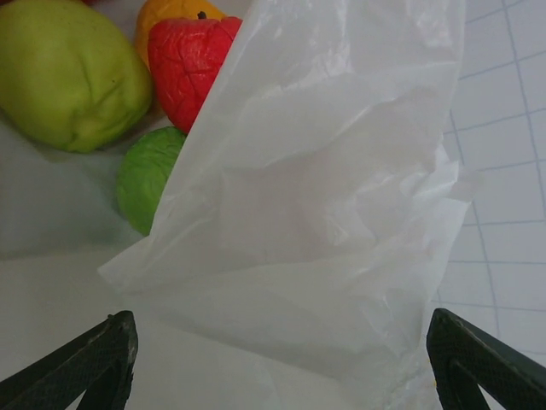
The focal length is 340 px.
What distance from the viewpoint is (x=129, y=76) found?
0.522ft

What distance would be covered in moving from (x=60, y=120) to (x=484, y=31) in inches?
18.31

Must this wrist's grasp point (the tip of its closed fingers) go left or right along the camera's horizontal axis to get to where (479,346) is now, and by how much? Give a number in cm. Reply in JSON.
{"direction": "right", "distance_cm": 4.1}

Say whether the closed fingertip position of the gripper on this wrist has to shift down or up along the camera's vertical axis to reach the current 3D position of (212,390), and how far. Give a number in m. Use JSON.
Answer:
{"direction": "down", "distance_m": 0.097}

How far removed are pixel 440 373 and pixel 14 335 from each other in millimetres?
187

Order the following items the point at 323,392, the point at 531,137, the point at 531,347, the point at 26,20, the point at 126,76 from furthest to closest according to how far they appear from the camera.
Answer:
the point at 531,347 → the point at 531,137 → the point at 323,392 → the point at 126,76 → the point at 26,20

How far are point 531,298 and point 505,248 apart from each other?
3.20 inches

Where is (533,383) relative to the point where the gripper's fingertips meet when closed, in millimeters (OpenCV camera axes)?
(42, -4, -38)

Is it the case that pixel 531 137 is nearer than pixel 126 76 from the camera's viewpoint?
No

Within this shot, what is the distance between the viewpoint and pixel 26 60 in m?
0.13

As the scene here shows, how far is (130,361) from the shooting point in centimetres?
9.1

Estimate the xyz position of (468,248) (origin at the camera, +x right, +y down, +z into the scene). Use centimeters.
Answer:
(28.8, 6.5, 49.5)

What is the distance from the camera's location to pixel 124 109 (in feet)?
0.55

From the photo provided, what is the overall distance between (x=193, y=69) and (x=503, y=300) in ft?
1.78

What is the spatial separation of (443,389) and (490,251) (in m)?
0.47

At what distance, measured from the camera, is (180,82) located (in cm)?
16.1

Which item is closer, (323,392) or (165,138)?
(165,138)

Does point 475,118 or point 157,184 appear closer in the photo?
point 157,184

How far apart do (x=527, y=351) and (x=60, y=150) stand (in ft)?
2.08

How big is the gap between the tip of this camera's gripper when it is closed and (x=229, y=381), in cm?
18.4

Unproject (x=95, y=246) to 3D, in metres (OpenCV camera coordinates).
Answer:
(-0.106, 0.024, 0.194)

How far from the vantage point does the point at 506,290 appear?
0.48m

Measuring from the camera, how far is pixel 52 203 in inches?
7.09

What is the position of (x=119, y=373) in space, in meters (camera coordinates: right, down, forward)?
(-0.040, 0.043, 0.085)

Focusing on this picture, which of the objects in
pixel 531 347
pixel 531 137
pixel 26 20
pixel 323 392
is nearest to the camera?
pixel 26 20

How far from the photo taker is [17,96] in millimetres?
141

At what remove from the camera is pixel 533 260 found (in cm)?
45.0
